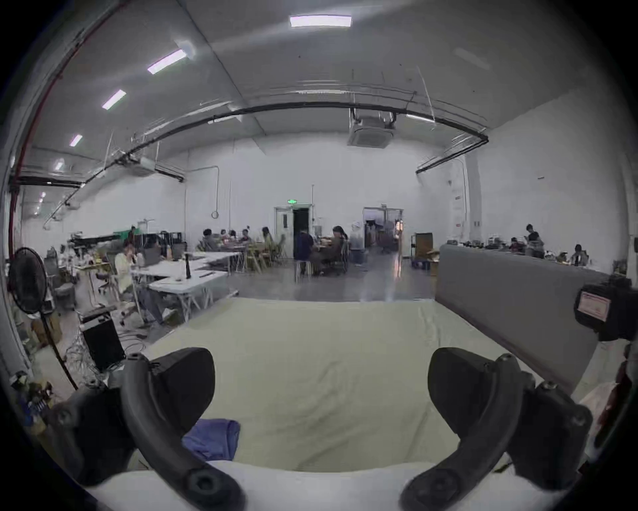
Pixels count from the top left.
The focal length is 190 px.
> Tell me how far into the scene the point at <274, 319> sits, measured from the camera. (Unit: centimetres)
About 124.7 centimetres.
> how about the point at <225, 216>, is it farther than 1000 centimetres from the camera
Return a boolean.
False
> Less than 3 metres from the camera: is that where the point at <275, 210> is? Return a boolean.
False
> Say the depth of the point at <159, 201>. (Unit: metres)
About 6.901 metres.
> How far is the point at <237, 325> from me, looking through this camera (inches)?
About 43.7 inches.
